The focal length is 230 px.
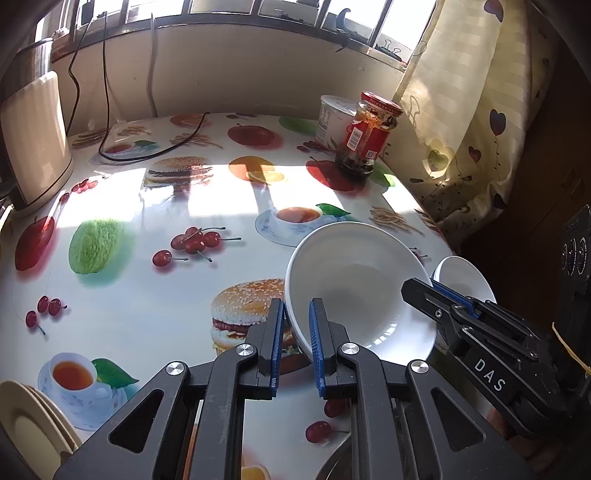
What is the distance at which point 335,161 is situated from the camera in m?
0.341

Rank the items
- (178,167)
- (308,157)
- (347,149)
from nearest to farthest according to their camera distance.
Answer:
1. (178,167)
2. (347,149)
3. (308,157)

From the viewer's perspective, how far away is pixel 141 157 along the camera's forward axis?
0.829ft

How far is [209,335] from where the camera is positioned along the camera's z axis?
15.5 centimetres

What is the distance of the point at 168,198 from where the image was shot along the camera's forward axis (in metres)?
0.222

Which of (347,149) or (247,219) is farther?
(347,149)

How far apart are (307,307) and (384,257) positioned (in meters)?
0.072

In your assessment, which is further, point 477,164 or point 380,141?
point 477,164

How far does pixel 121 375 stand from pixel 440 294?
235 mm

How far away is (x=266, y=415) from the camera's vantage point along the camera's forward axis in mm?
129

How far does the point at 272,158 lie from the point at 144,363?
0.301 metres

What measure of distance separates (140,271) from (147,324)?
50 millimetres

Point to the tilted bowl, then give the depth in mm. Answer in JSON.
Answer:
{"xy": [355, 284], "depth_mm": 166}

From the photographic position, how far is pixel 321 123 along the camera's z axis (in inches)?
14.15

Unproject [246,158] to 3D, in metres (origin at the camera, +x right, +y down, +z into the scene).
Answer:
(-0.067, -0.127, 0.302)

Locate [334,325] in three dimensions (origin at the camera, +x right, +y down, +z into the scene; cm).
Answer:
(1.8, 3.5, 9.6)

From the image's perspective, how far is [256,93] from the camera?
0.405 m

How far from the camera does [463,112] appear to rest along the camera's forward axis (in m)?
0.305
